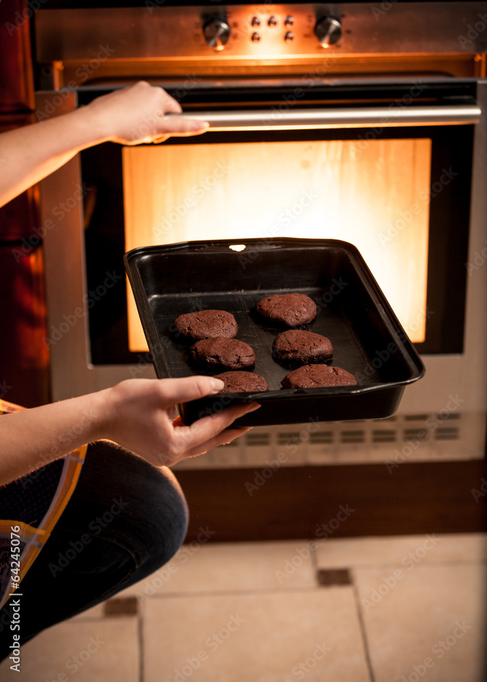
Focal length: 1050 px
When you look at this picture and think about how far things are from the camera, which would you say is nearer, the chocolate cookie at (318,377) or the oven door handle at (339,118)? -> the chocolate cookie
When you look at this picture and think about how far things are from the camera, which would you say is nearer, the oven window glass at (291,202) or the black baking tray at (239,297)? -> the black baking tray
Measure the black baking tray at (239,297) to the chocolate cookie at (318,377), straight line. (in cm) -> ~17.7 cm
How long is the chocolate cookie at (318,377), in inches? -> ~2.5 in
